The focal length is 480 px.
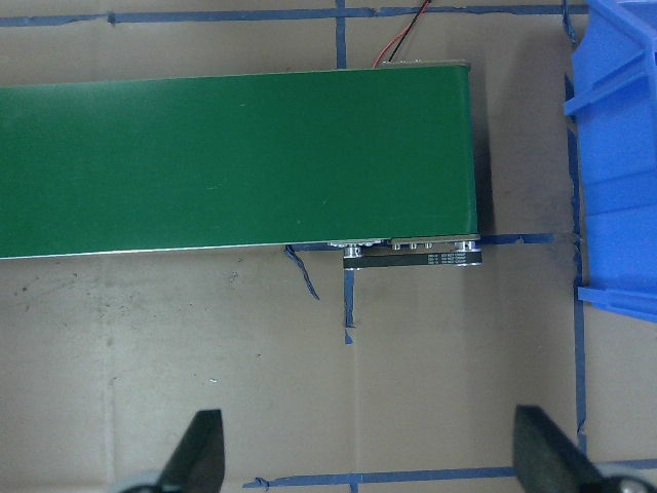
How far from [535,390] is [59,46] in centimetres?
60.3

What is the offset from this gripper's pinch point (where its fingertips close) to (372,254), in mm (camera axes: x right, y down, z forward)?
(26, -51, 272)

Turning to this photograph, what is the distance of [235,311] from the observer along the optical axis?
0.487m

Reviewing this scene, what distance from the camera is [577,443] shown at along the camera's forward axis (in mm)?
493

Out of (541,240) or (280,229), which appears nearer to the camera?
(280,229)

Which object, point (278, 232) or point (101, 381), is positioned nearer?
point (278, 232)

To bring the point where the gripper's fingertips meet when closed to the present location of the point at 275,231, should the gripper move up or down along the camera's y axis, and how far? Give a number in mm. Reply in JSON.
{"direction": "up", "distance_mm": 71}

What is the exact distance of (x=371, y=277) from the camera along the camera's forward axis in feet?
1.606

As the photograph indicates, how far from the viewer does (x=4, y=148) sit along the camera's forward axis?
1.359 feet

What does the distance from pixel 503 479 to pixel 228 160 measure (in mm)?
418

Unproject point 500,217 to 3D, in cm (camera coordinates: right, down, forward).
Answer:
(17.5, -3.0, 49.3)

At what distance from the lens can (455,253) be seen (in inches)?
16.56

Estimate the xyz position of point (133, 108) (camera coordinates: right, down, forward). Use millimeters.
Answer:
(-171, -121, 416)

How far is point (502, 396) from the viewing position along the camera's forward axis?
491 millimetres

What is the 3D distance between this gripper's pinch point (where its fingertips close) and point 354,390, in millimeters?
340

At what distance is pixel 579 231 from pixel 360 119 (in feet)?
0.855

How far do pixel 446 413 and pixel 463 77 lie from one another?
0.328 metres

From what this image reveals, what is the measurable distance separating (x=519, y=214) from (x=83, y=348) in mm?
466

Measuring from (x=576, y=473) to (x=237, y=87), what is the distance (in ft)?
1.274

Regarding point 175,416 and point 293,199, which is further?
point 175,416

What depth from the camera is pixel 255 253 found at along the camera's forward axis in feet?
1.600

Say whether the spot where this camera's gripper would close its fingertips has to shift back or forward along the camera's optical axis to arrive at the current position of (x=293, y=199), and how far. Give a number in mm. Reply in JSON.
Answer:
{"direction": "forward", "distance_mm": 257}

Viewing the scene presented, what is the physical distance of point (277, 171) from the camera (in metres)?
0.418

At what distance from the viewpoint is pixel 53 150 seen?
0.415m

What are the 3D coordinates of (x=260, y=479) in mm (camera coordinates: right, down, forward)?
(-72, 237, 486)
